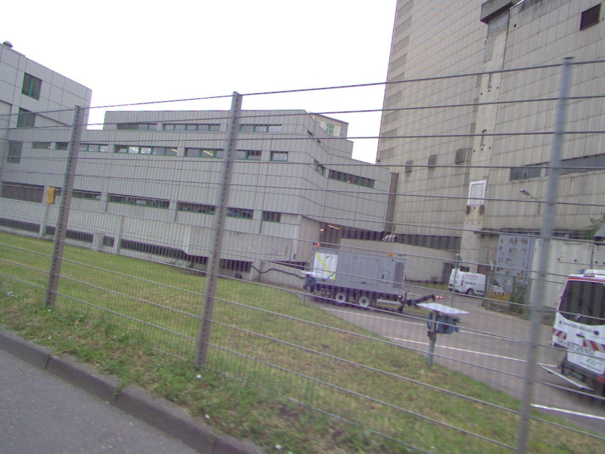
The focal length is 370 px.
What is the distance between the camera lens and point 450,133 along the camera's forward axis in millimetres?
2533

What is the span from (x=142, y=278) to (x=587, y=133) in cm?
1323

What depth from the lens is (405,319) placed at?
590 inches

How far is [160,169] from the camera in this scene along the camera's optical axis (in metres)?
29.5

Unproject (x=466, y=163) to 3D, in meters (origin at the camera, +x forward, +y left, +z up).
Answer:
(2.44, -1.05, 0.39)

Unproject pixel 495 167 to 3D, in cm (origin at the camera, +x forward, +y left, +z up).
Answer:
(237, -121, 36)

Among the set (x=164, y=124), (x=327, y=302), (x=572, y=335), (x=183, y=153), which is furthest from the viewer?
(x=183, y=153)

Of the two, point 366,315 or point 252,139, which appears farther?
point 366,315

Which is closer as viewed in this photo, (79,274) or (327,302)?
(79,274)

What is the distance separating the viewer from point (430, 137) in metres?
2.54

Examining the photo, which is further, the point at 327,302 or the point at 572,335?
the point at 327,302

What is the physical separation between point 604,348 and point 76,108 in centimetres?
926

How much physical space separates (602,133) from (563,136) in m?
0.18

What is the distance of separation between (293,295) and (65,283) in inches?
369

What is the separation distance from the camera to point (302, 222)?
85.2 ft

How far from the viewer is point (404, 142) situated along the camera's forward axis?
2679mm

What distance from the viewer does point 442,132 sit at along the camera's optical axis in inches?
100

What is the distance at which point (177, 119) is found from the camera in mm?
3782

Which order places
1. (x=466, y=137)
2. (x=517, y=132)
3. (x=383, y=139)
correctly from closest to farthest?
1. (x=517, y=132)
2. (x=466, y=137)
3. (x=383, y=139)

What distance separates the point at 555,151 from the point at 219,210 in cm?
253

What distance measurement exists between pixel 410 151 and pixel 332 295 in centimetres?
1367

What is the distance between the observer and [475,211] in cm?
3915

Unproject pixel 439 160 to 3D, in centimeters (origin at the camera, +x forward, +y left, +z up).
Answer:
(254, -92, 43)
